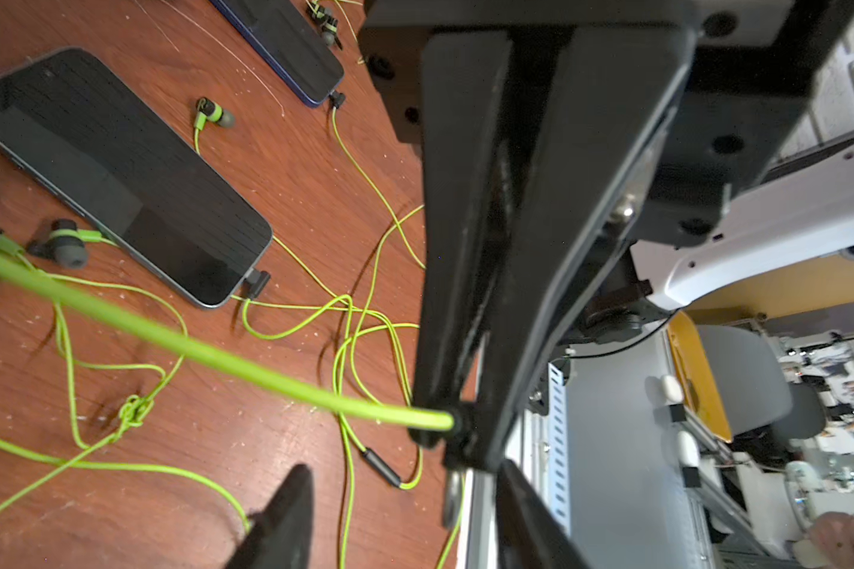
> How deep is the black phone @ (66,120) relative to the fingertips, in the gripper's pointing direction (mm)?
155
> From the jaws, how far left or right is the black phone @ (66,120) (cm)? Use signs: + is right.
-18.0
